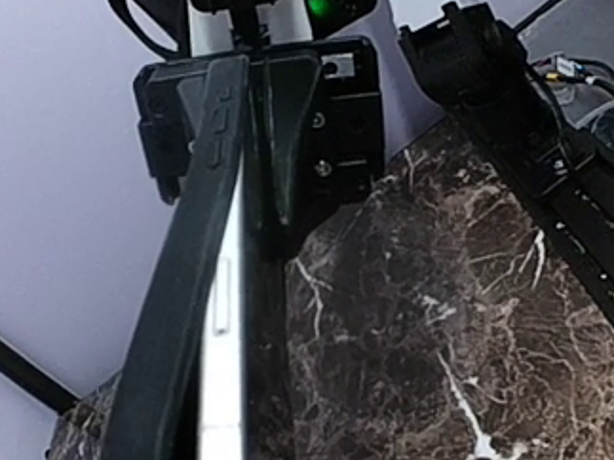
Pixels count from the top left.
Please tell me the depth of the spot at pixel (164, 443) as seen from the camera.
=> Depth: 0.092 m.
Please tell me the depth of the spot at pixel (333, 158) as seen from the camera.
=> Depth: 0.263 m.
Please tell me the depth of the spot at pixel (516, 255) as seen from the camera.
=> Depth: 0.497 m.
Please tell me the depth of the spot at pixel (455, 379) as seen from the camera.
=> Depth: 0.453 m.
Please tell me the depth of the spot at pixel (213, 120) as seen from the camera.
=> Depth: 0.154 m.
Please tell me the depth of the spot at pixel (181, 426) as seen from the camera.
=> Depth: 0.096 m.
